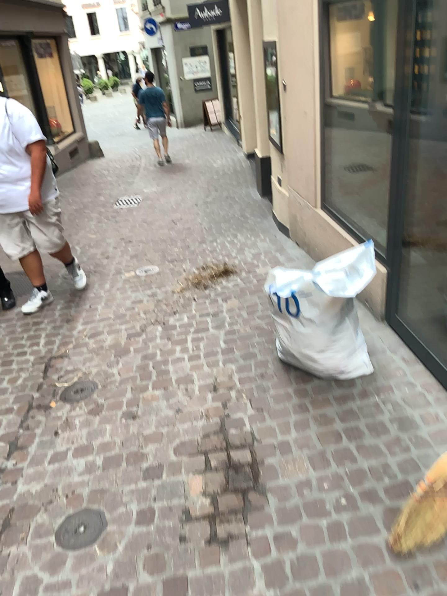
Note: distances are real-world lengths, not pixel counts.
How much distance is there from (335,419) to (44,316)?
253 centimetres

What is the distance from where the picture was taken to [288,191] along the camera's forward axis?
4.03 metres

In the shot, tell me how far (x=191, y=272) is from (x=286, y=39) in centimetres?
193

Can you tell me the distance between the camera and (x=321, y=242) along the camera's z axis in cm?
376

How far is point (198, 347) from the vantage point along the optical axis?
9.98 ft

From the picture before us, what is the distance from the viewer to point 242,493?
193 cm

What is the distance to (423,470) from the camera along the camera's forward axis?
1898 millimetres

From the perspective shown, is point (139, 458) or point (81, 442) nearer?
point (139, 458)

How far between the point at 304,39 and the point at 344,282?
1.99 m

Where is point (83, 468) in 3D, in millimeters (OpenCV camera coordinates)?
(-612, 779, 2191)

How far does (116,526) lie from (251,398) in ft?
2.92

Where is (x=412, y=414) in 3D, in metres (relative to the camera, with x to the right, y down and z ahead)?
(0.84, 0.54, 2.19)

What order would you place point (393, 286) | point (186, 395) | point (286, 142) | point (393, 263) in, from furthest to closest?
point (286, 142), point (393, 263), point (393, 286), point (186, 395)

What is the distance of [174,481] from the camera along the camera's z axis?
2035 millimetres

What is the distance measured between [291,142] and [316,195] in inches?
17.7

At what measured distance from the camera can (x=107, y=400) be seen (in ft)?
8.71

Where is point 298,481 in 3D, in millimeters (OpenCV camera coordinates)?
(296, 747, 1945)

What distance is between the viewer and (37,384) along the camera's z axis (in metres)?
2.92

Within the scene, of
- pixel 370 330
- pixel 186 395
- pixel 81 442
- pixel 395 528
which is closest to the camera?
pixel 395 528

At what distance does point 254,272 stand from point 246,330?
1.02m

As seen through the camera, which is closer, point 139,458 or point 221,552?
point 221,552

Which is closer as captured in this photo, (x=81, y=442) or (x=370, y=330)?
(x=81, y=442)

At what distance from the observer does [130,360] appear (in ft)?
9.89
